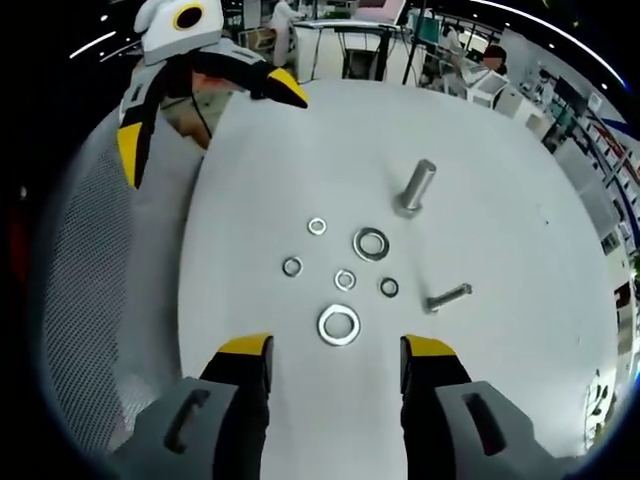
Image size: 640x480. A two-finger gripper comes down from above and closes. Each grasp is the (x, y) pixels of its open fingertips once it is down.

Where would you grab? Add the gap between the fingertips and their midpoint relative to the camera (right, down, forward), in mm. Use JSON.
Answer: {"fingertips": [[407, 170], [429, 206]], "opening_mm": 48, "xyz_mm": [89, -56, 191]}

